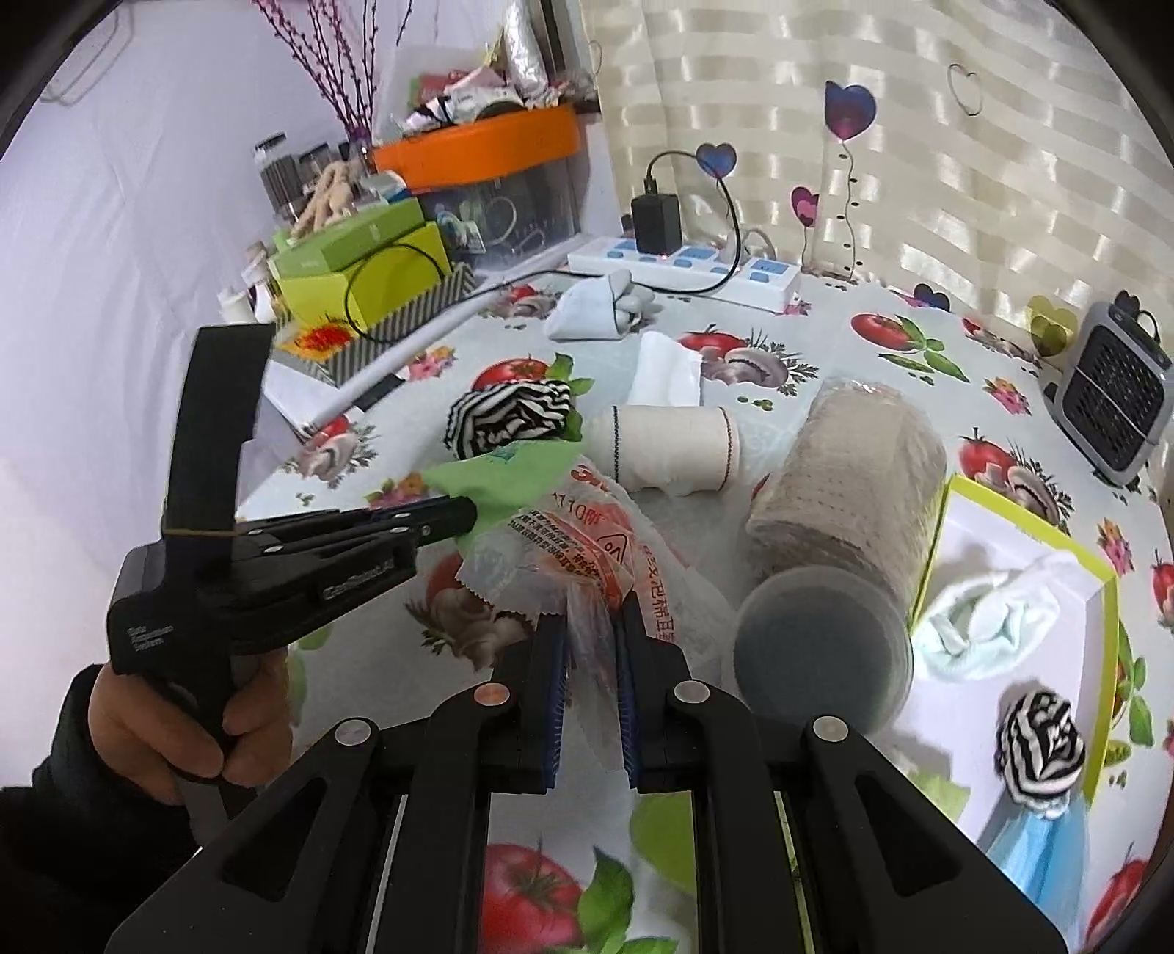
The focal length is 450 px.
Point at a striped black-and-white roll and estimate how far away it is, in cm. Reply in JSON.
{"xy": [507, 412], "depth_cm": 28.4}
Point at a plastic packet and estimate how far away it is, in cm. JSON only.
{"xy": [853, 498], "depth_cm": 15.5}
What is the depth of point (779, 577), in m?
0.15
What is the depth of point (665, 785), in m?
0.06
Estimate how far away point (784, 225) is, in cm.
42.0
